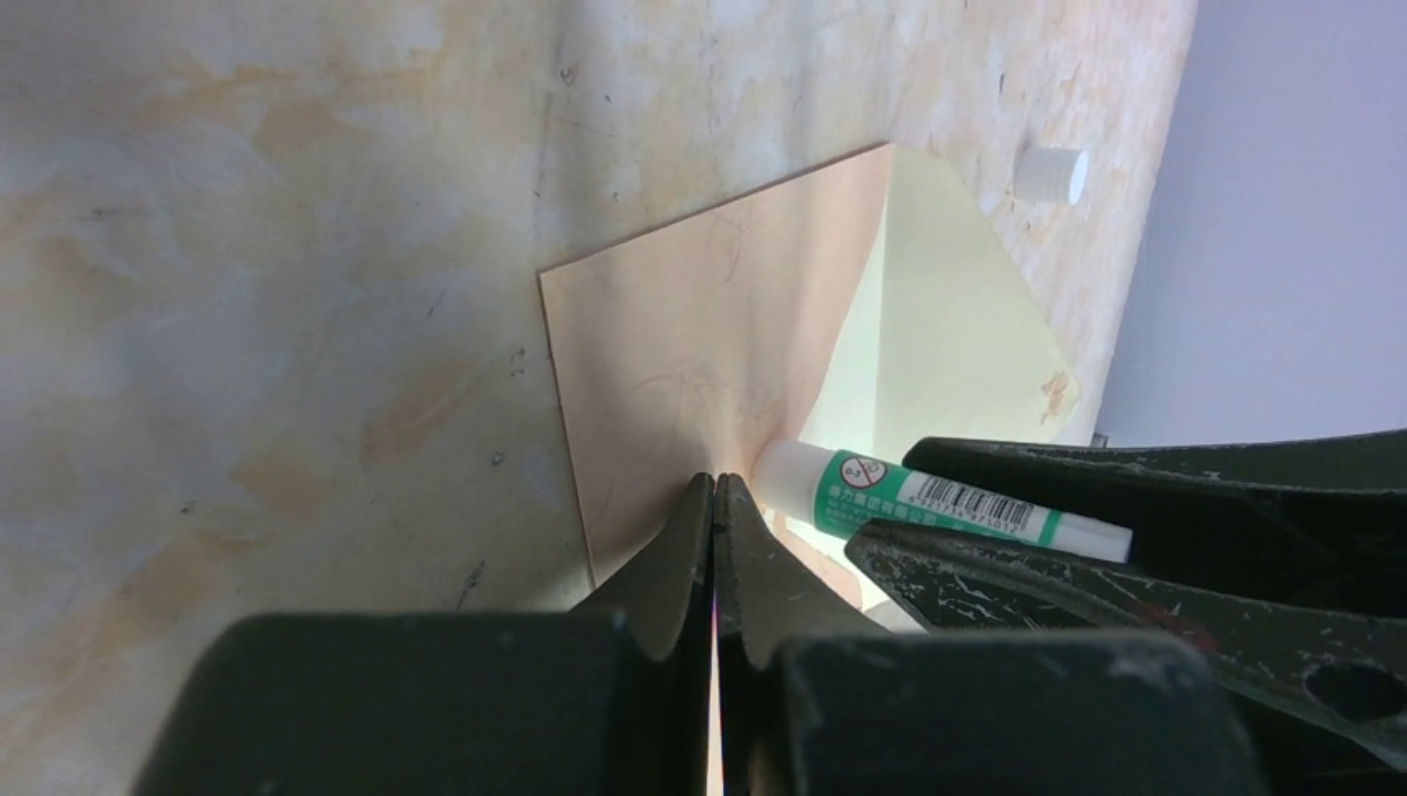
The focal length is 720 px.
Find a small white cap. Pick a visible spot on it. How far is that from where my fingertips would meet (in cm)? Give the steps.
Where the fingertips would meet: at (715, 491), depth ≈ 14.9 cm
Small white cap: at (1052, 169), depth ≈ 26.1 cm
Ahead = object depth − fingertip depth = 26.1 − 14.9 = 11.2 cm
Right of the fingertips ≈ 12.4 cm
Down from the fingertips ≈ -10.3 cm
Straight-line distance = √(ahead² + right² + down²) = √(11.2² + 12.4² + (-10.3)²) = 19.6 cm
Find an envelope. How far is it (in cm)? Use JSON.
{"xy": [823, 319], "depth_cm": 17.7}
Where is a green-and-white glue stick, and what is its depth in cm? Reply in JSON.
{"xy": [833, 488], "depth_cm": 15.4}
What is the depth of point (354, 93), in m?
0.079
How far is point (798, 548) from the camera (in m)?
0.197
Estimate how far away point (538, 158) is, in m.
0.100
